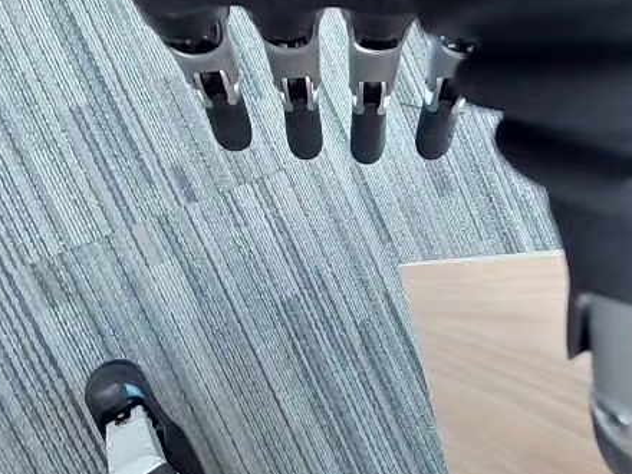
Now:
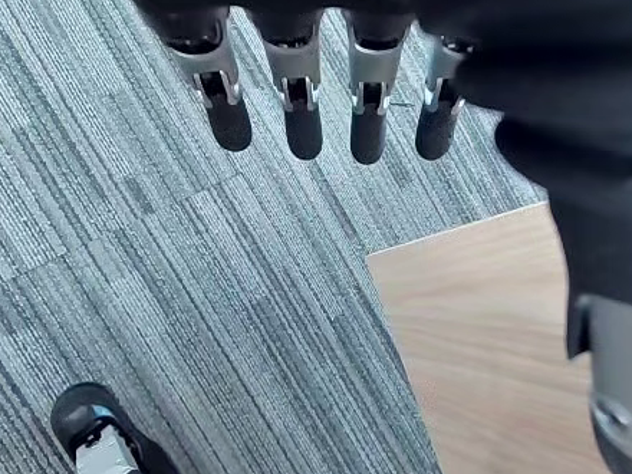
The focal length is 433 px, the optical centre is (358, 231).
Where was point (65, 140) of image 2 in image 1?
[118, 122]
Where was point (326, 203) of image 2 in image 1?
[364, 206]
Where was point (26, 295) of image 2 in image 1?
[70, 271]
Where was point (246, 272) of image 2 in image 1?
[279, 268]
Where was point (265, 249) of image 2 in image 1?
[299, 247]
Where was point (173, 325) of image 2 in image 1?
[204, 313]
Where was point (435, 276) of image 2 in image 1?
[472, 301]
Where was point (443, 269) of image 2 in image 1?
[481, 295]
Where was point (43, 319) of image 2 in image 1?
[84, 296]
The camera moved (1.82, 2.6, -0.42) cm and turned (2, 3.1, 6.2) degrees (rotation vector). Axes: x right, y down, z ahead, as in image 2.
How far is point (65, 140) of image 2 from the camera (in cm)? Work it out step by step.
In image 1: (118, 122)
Lens distortion: small
With the camera's turn undone = (118, 122) rotated by (-2, -3.1, -6.2) degrees = (78, 163)
Disparity in y = 163 - 140 = 23 px
Pixels from centre = 163 - 231 = -68 px
Depth = (focal length × move down - pixels from centre × move ahead) / disparity = (433 × 2.6 - (-68) × (-0.42)) / 23 = (1125.8 - 28.56) / 23 = 1097.24 / 23 = 47.7 cm
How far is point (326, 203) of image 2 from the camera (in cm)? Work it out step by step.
In image 1: (364, 206)
Lens distortion: small
With the camera's turn undone = (364, 206) rotated by (-2, -3.1, -6.2) degrees = (339, 222)
Disparity in y = 222 - 203 = 19 px
Pixels from centre = 222 - 231 = -9 px
Depth = (focal length × move down - pixels from centre × move ahead) / disparity = (433 × 2.6 - (-9) × (-0.42)) / 19 = (1125.8 - 3.78) / 19 = 1122.02 / 19 = 59.1 cm
